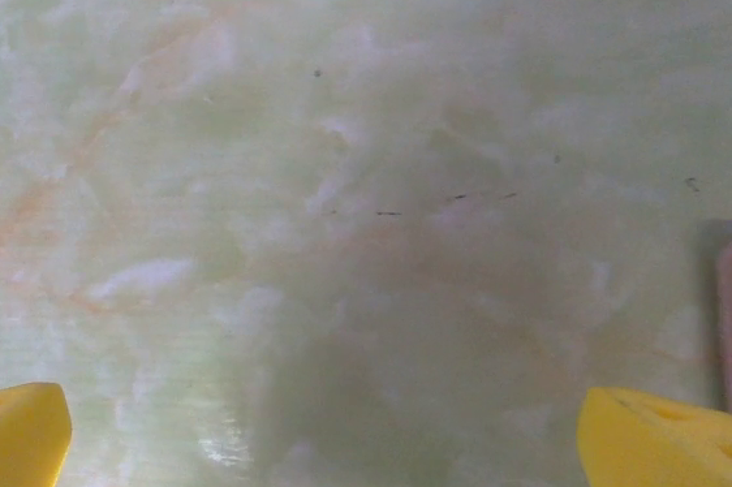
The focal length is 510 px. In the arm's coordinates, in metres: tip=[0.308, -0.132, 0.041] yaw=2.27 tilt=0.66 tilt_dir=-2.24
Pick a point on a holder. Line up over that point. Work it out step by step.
Holder: pixel (724, 311)
Where the gripper would land: (339, 359)
Offset right in the image ≈ 0.084 m
Offset up in the image ≈ 0.013 m
Image right, in the arm's axes = (cos(yaw), sin(yaw)) = (cos(2.27), sin(2.27)) = (-0.644, 0.765)
Image up, in the arm's axes = (-sin(yaw), cos(yaw)) = (-0.765, -0.644)
Move = offset right × image right + offset up × image up = 0.084 × (-0.644, 0.765) + 0.013 × (-0.765, -0.644) = (-0.064, 0.056) m
Target = tip + move = (0.308, -0.132) + (-0.064, 0.056) = (0.244, -0.076) m
Length of the move = √((-0.064)² + 0.056²) = 0.085 m
Lined up before moving (within 0.02 m)? 0.085 ≥ 0.02, so no
